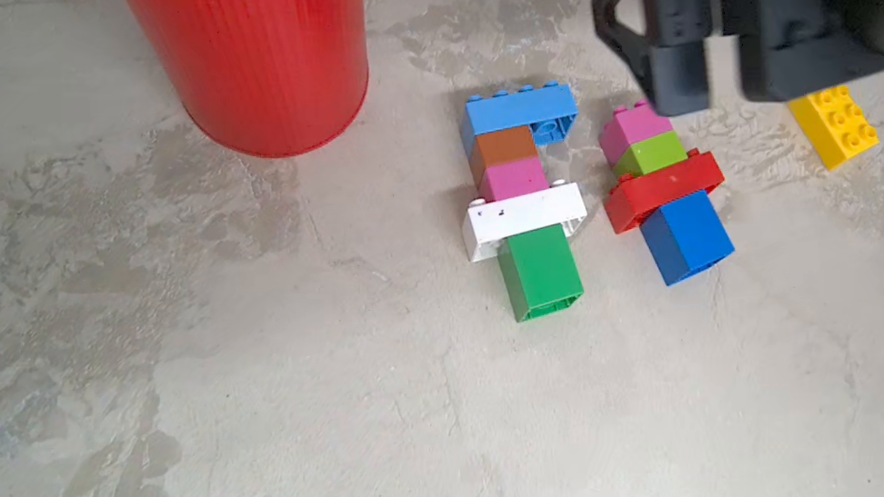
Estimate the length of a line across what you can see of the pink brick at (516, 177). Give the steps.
Actual size ≈ 3.6 cm
Opposite edges: (479, 186), (544, 172)
Apparent size = √((544 - 479)² + (186 - 172)²) = 66 px
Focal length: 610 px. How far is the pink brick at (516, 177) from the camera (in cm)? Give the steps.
Distance = focal length · actual size / apparent size = 610 · 3.6 / 66 = 33.3 cm
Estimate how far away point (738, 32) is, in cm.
18.3
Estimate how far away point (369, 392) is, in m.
0.314
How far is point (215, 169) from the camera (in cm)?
33.6
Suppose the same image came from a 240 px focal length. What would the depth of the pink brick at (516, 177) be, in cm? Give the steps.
Distance = focal length · actual size / apparent size = 240 · 3.6 / 66 = 13.1 cm
